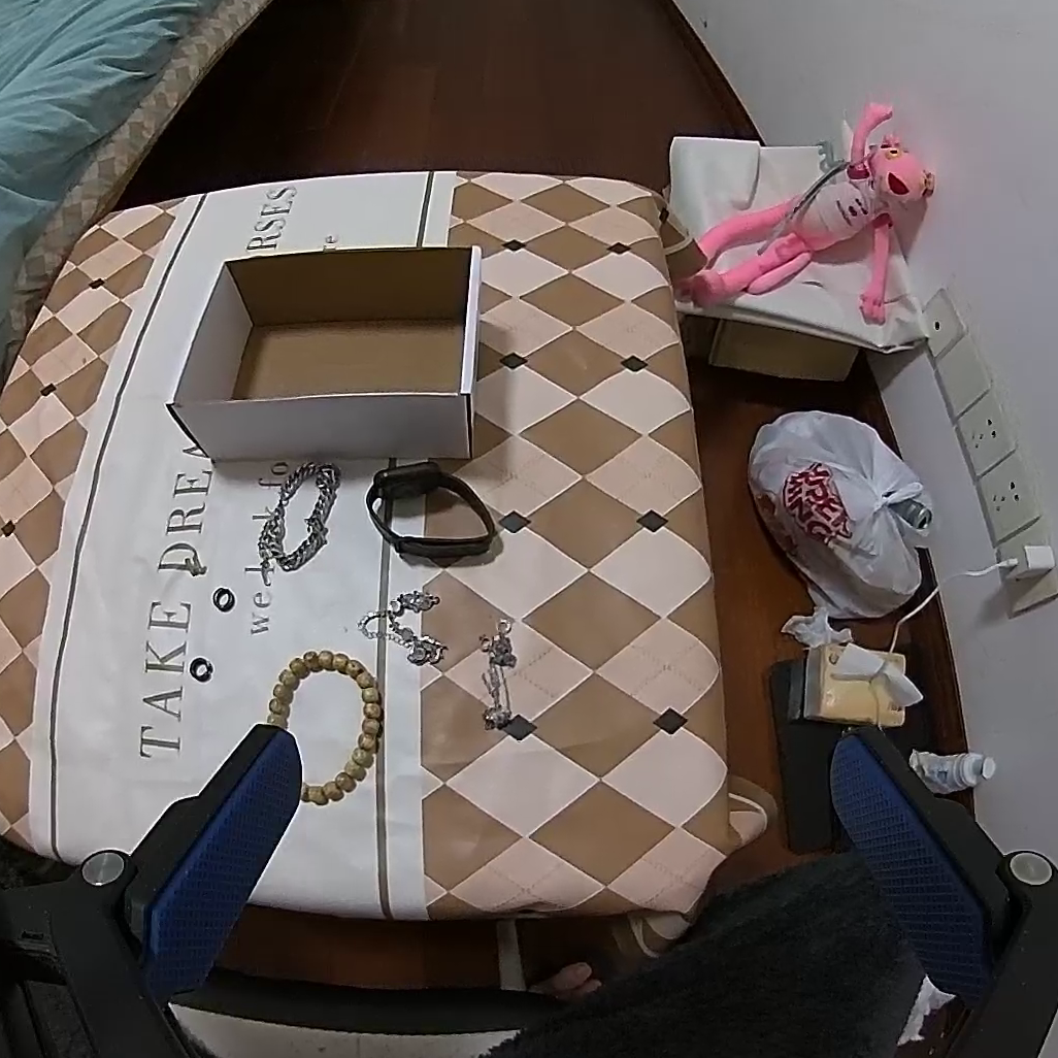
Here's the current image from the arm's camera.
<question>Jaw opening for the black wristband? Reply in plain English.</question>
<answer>I'd put it at 68 millimetres.</answer>
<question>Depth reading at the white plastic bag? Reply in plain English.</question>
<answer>707 millimetres, roughly.</answer>
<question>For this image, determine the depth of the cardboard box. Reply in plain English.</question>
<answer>The depth is 406 millimetres.</answer>
